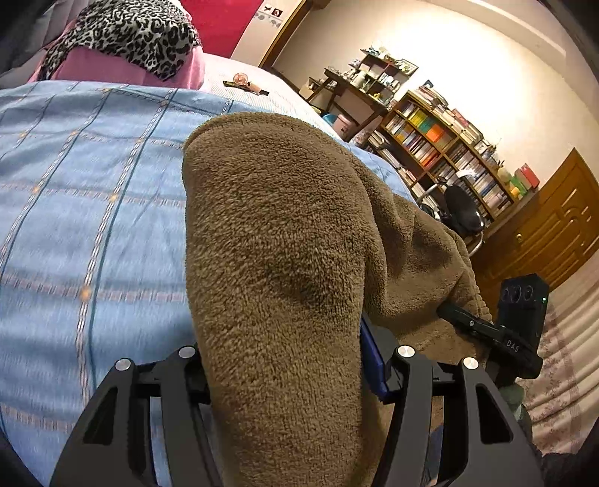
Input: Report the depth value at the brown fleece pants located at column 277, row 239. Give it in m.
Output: 0.076 m
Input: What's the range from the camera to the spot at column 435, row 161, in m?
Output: 1.739 m
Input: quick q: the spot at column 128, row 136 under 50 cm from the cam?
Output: Yes
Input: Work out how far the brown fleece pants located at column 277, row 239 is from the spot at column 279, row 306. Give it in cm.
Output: 2.2 cm
